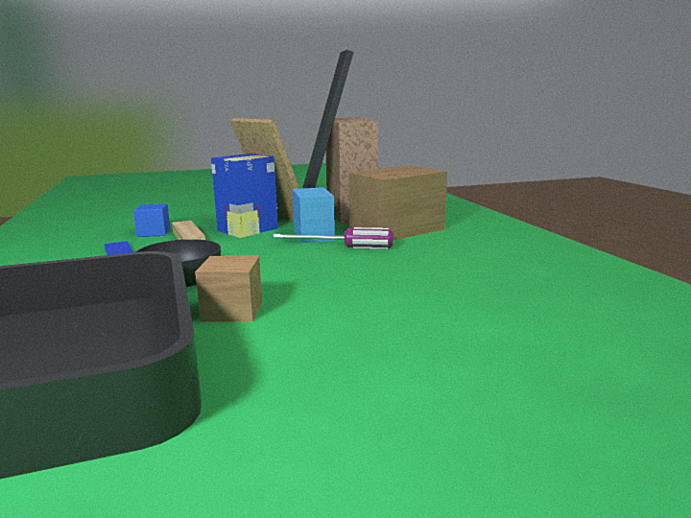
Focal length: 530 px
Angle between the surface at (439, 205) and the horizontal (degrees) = 90
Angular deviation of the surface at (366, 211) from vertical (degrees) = 0
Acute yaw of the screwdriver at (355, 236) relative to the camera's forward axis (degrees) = 82
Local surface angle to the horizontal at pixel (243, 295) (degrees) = 90
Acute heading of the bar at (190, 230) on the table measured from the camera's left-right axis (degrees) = 64
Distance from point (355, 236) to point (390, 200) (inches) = 2.4
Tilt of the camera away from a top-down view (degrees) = 72
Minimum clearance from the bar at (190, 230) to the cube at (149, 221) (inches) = 0.2
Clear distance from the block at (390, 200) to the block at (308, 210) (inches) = 1.1
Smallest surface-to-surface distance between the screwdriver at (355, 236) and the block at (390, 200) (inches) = 0.5
